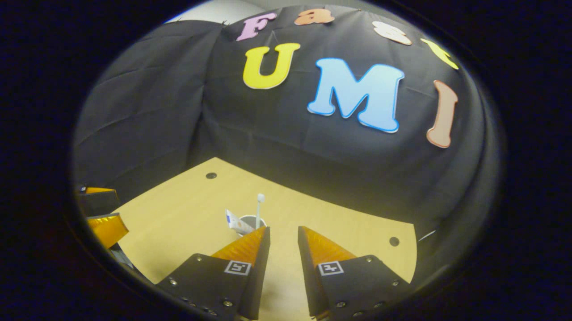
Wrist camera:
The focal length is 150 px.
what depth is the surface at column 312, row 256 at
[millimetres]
82 mm
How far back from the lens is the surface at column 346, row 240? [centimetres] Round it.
42 cm
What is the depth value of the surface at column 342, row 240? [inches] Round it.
17 in
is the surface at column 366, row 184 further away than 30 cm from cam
yes
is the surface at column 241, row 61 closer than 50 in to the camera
yes
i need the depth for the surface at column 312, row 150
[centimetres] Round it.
59 cm
